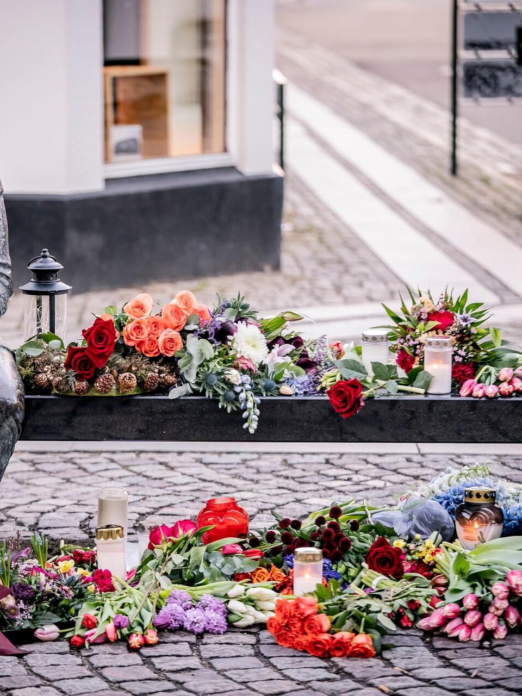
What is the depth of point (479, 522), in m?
5.086
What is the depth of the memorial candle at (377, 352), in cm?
534.0
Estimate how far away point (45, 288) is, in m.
5.652
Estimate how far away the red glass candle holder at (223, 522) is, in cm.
525.4
